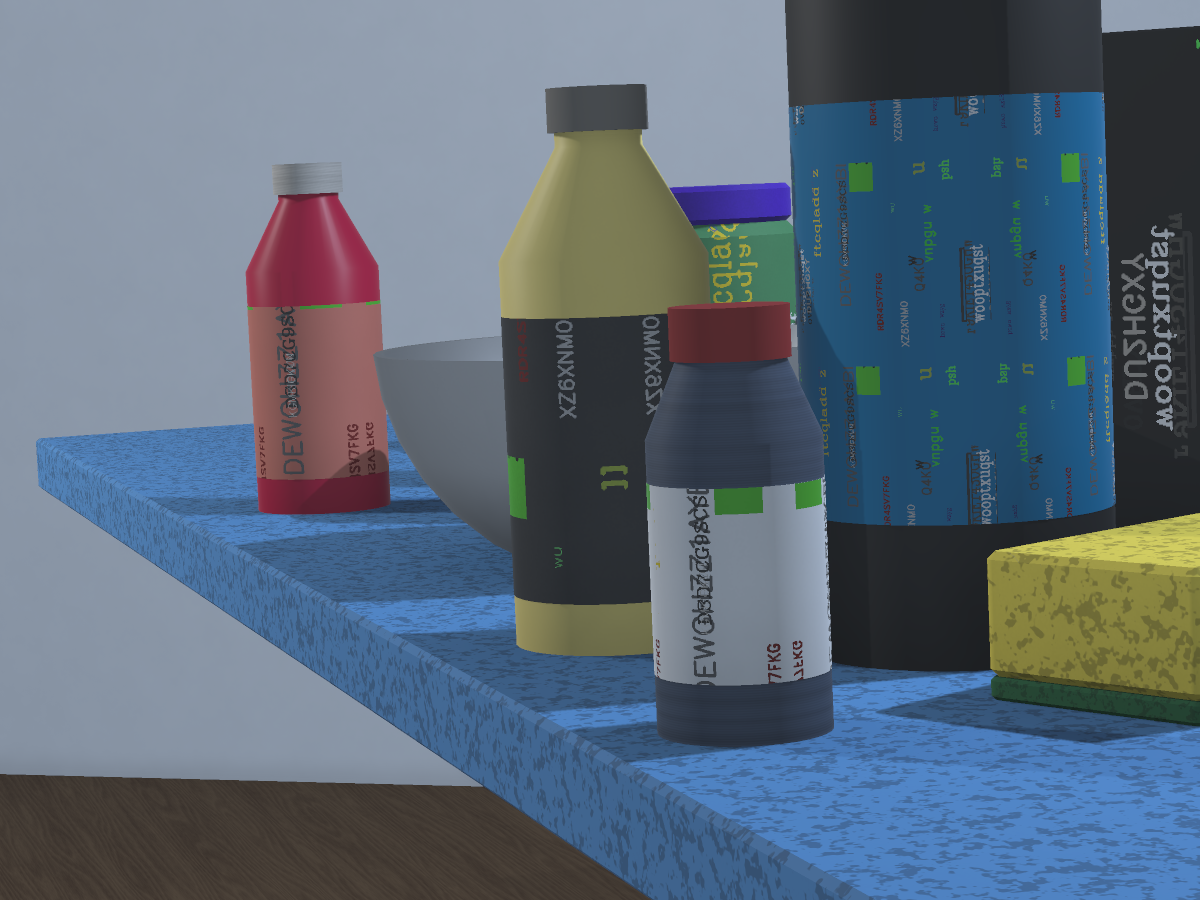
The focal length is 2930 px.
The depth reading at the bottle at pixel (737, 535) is 700 mm.
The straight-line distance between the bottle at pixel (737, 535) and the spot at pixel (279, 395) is 576 mm.
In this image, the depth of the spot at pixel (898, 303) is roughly 790 mm.
